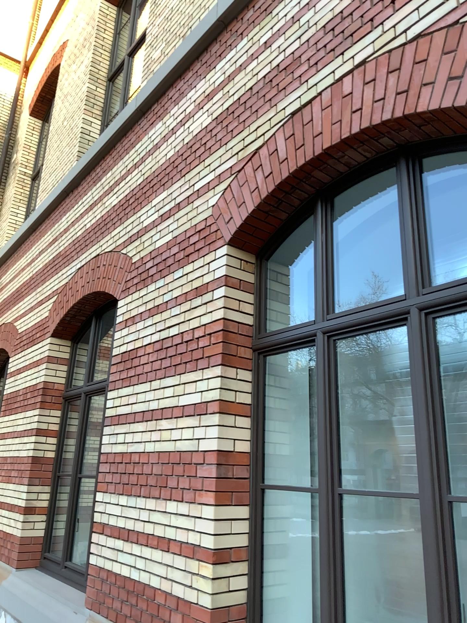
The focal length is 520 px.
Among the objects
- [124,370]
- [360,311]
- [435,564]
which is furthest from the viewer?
[124,370]

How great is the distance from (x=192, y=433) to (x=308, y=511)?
85 cm

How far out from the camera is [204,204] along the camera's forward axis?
364 centimetres

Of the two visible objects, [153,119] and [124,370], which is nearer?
[124,370]

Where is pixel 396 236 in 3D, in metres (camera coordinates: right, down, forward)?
(1.04, -0.44, 3.29)

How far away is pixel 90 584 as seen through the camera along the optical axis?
3.75m

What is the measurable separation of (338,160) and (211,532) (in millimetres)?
2133

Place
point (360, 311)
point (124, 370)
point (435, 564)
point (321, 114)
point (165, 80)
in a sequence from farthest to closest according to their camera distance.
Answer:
point (165, 80), point (124, 370), point (321, 114), point (360, 311), point (435, 564)

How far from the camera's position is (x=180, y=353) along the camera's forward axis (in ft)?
11.3

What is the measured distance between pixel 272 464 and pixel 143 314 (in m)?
1.55

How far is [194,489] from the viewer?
2.99m

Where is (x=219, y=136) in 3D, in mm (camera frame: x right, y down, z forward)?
(-96, -1193, 3648)

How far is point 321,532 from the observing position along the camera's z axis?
245cm

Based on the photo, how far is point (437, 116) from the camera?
2.22m

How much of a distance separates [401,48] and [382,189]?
0.84m

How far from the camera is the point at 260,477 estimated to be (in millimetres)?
3061

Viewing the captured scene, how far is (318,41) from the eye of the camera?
2936 millimetres

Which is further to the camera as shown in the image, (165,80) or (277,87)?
(165,80)

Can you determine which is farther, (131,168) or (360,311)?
(131,168)

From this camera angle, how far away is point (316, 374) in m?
2.71

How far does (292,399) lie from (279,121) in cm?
171

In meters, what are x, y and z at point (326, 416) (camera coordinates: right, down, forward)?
(0.47, 0.56, 2.61)

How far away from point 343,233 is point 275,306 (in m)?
0.72
